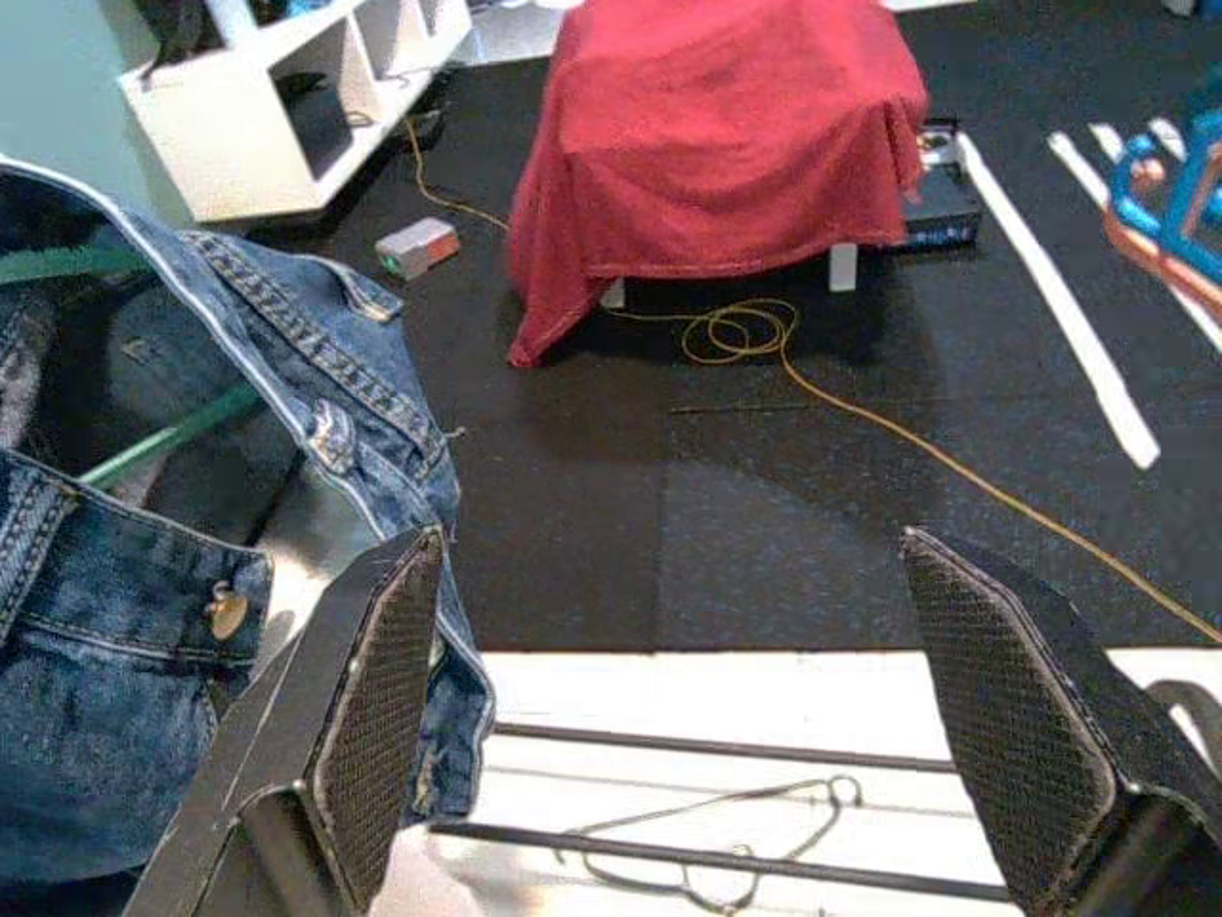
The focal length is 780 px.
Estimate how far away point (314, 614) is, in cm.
8.7
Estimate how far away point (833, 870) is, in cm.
76.5
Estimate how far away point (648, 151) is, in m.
1.137
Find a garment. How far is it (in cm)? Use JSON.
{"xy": [718, 138], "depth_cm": 111.5}
